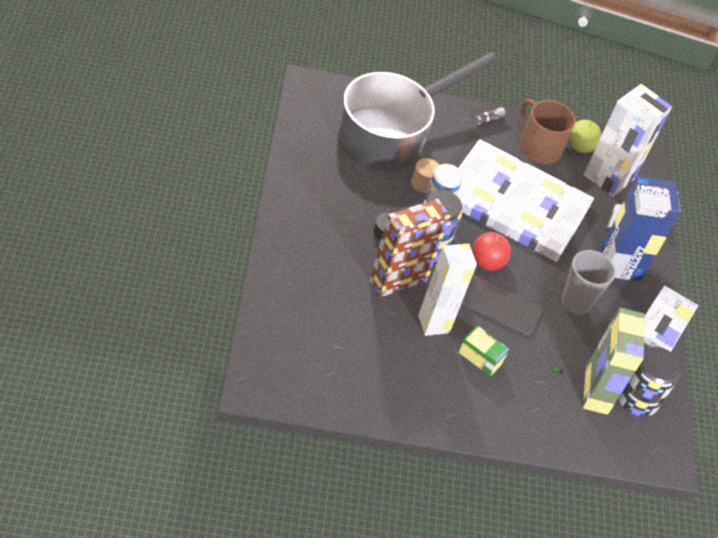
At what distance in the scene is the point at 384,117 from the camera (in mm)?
2334

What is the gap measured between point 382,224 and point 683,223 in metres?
1.47

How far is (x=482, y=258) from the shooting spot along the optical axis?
6.917 feet

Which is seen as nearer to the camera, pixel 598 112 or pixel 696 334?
pixel 696 334

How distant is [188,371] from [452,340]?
920 millimetres

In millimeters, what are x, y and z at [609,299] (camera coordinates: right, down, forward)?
(450, 54, 2152)

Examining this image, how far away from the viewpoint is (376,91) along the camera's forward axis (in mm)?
2311

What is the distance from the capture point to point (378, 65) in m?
3.51

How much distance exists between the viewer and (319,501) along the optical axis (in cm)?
261.7

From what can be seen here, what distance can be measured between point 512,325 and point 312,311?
0.35m

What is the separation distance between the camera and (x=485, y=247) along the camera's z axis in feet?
6.90

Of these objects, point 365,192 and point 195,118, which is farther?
point 195,118

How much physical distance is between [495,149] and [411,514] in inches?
33.49

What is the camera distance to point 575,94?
3577 mm

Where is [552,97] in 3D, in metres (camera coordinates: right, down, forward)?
(0.573, -0.509, 3.552)

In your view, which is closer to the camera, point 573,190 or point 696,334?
point 573,190

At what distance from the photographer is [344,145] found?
2.26m

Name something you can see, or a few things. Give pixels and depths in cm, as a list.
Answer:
- pot (392, 117): 234.0 cm
- box (641, 226): 207.1 cm
